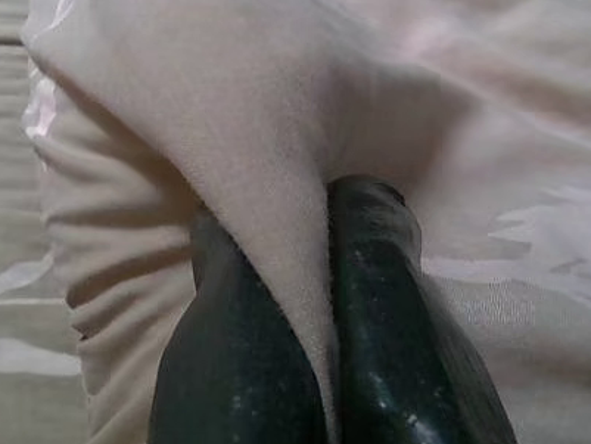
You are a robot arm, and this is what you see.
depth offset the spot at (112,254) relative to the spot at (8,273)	-17.2 centimeters
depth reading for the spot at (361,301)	6.3 centimeters
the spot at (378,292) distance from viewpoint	6.3 centimeters
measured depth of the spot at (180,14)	9.7 centimeters
